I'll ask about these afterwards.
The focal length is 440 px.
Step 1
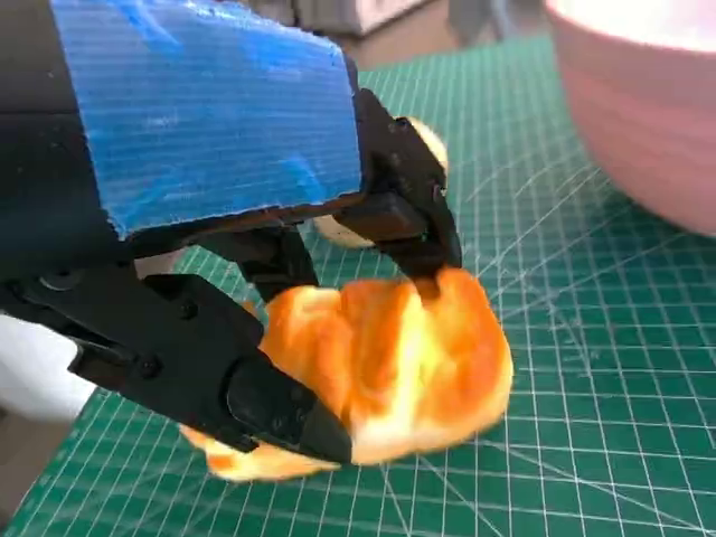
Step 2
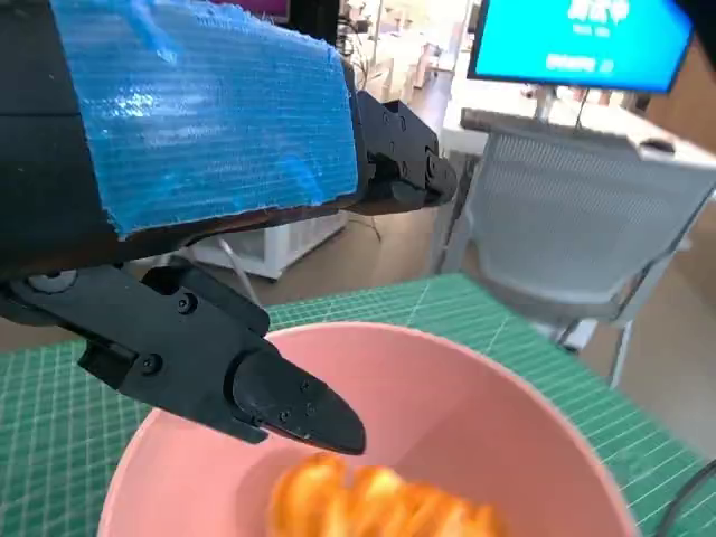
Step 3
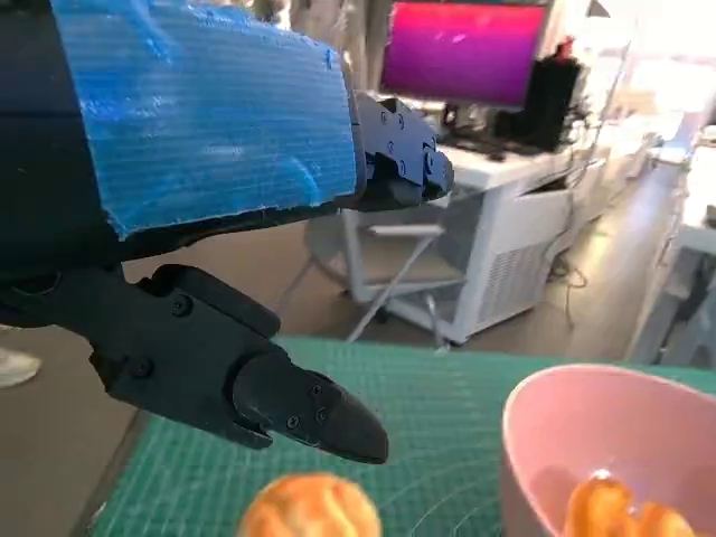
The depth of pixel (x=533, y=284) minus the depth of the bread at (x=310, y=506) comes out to 155.2cm.
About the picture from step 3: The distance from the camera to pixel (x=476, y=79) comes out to 129.4cm.
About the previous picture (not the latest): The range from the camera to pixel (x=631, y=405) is 35.8cm.
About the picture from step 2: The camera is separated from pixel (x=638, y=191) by 88.8cm.
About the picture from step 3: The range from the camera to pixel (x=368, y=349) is 44.8cm.
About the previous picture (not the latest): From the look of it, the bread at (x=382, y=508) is 19.5cm from the camera.
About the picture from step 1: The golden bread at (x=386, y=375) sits 12.5cm from the camera.
